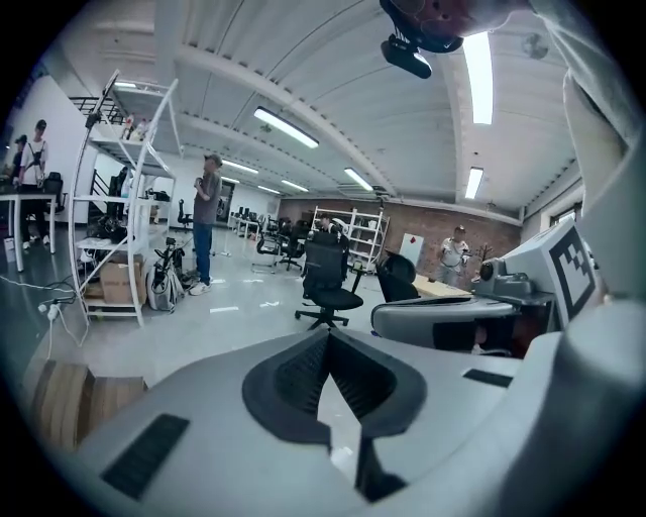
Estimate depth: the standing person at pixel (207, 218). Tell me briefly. Close to 1.42 m.
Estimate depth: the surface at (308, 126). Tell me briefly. Close to 1.86 m.
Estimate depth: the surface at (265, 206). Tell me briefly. Close to 4.73 m.
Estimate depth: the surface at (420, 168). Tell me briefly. Close to 2.28 m.
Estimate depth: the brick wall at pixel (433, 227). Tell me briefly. Close to 3.29 m.
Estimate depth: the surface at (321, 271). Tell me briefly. Close to 1.61 m.
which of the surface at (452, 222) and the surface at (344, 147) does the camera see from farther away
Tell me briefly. The surface at (452, 222) is farther.
